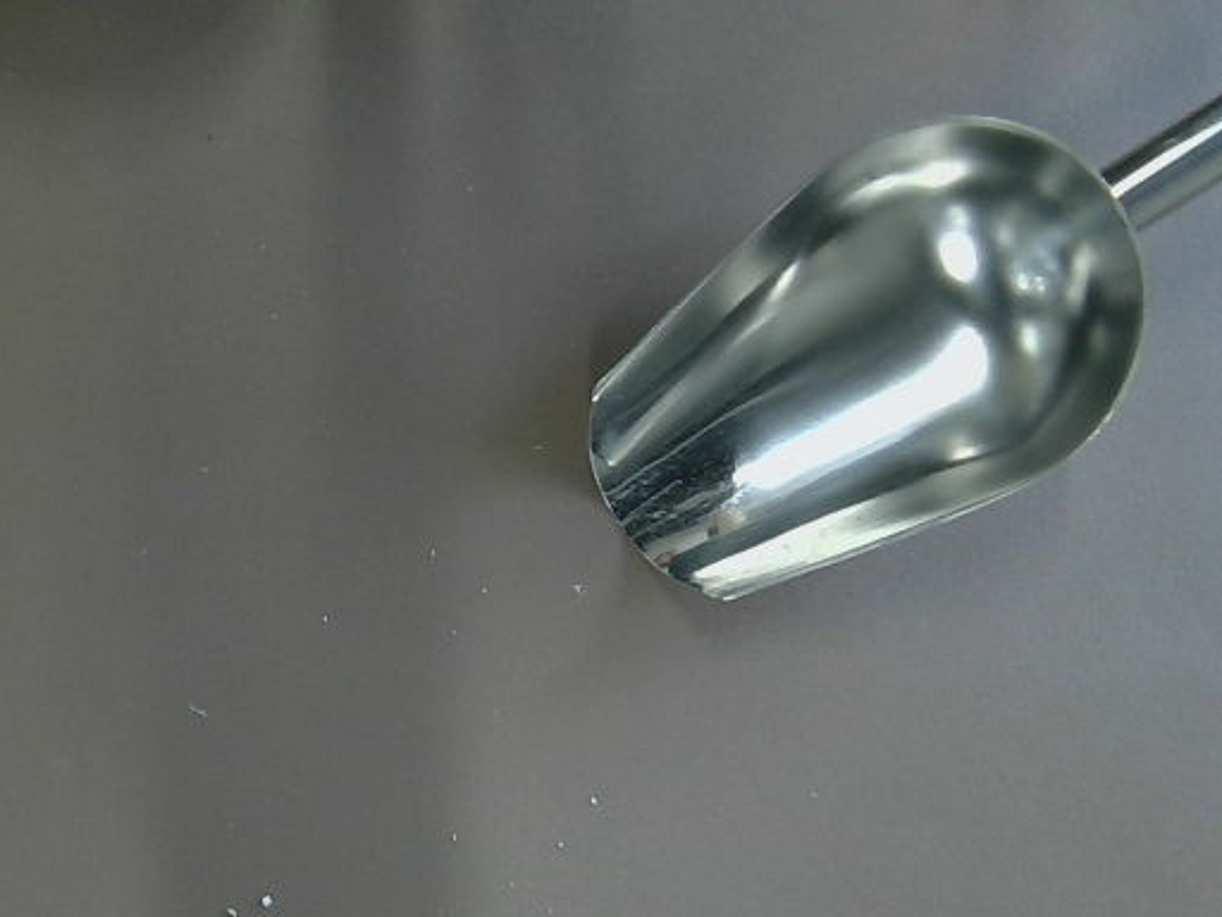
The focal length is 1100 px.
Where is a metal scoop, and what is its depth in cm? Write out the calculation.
Pixel: (862, 359)
Opposite edges: (899, 135), (1045, 468)
Span in the image = √((1045 − 899)² + (468 − 135)²) = 364 px
Actual span ≈ 9.4 cm
Distance = focal length × actual span ÷ span in the image = 1100 × 9.4 ÷ 364 = 28.4 cm
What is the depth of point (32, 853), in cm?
32.9
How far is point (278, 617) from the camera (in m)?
0.325
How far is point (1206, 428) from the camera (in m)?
0.317
